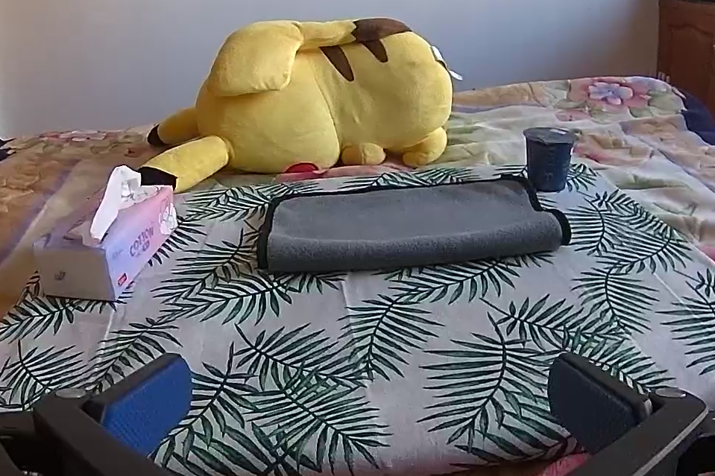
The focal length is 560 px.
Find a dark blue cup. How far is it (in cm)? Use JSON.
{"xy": [548, 158], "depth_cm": 63.4}
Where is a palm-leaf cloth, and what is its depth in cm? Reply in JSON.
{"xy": [369, 333], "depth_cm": 41.0}
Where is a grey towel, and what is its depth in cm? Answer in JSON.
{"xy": [410, 221], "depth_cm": 56.0}
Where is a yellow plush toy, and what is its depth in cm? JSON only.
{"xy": [324, 106], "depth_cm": 77.8}
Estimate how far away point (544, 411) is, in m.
0.313
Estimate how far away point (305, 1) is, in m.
1.659
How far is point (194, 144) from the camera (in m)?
0.723
